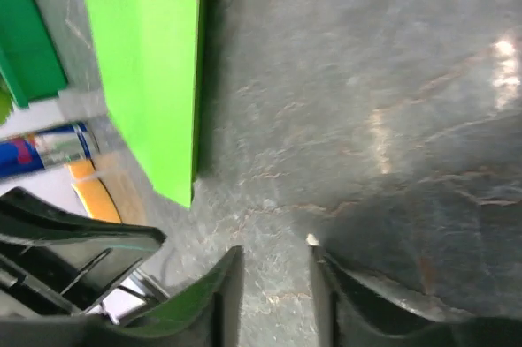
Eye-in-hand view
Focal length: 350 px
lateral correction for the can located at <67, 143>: left
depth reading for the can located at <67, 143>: 43.3 centimeters
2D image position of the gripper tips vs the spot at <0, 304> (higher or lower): higher
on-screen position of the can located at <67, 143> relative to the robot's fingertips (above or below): above
